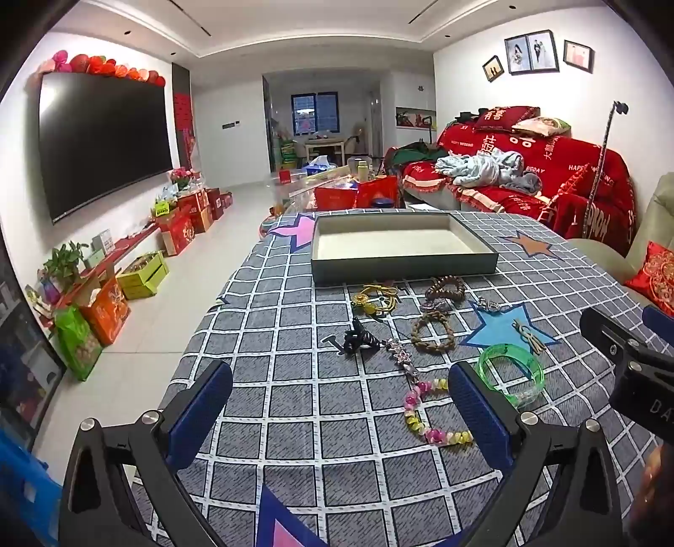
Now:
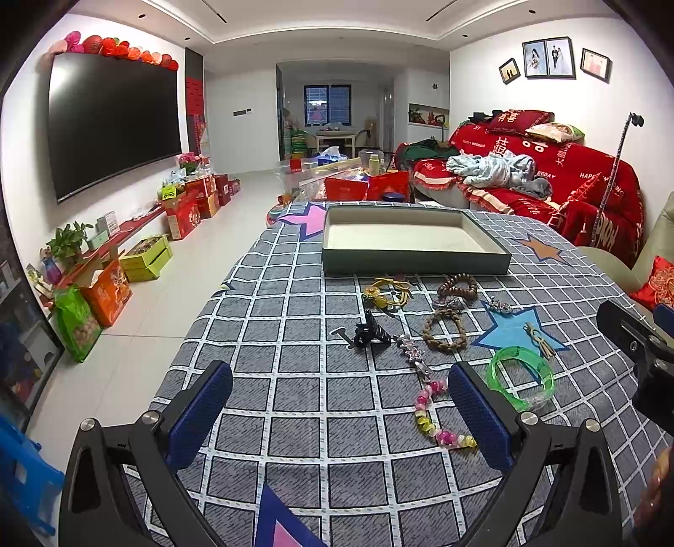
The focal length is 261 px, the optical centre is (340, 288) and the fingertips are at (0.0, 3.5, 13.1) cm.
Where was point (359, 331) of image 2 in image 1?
[348, 338]
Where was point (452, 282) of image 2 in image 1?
[439, 285]
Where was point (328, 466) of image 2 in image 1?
[322, 466]
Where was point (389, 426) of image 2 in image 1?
[379, 427]
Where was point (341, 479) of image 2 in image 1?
[335, 478]
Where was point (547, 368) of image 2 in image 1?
[537, 363]
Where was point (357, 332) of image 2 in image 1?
[346, 338]
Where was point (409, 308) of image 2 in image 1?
[397, 313]
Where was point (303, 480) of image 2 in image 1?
[300, 481]
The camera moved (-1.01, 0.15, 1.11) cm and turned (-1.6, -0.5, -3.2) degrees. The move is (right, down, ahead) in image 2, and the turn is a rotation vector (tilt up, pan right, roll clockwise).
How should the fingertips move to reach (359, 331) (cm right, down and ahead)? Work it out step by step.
Match in image 1: (348, 338)
Lens distortion: small
Corrected for the turn = (348, 338) rotated by (1.6, 0.5, 3.2) degrees = (348, 331)
Parallax in x = 348 - 359 = -11 px
Pixels from centre = 348 - 340 = 8 px
Depth = (focal length * move right - pixels from centre * move ahead) / parallax = (261 * (-1.01) - 8 * 1.11) / (-11) = (-263.61 - 8.88) / (-11) = -272.49 / (-11) = 24.8 cm
Right of the camera = (x - centre x) * depth / focal length = (359 - 340) * 24.8 / 261 = 1.8 cm
Down from the camera = (y - centre y) * depth / focal length = (331 - 288) * 24.8 / 261 = 4.1 cm
From the fingertips = (right, down, depth) - fingertips = (1.8, 4.1, 24.8) - (0.0, 3.5, 13.1) = (1.8, 0.6, 11.7) cm
Between the fingers? no
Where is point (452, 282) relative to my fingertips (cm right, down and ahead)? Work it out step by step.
Match in image 1: (439, 285)
Lens distortion: too large to triangulate
Estimated depth ≈ 31.2 cm
Right of the camera ≈ 14.4 cm
Down from the camera ≈ -0.7 cm
From the fingertips = (right, down, depth) - fingertips = (14.4, -0.7, 31.2) - (0.0, 3.5, 13.1) = (14.4, -4.2, 18.1) cm
Between the fingers? no
